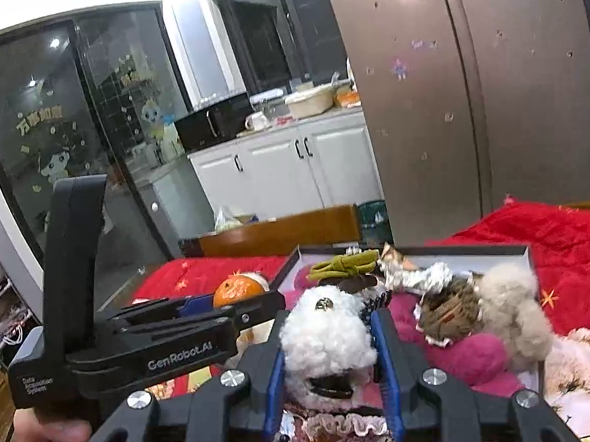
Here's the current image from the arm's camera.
Q1. In this image, is the fluffy white plush at (x=323, y=342) narrower than 1.3 centimeters? (yes/no)
A1. No.

Q2. distance camera the fluffy white plush at (x=323, y=342)
Use centimetres.
A2. I'd say 9.7 centimeters.

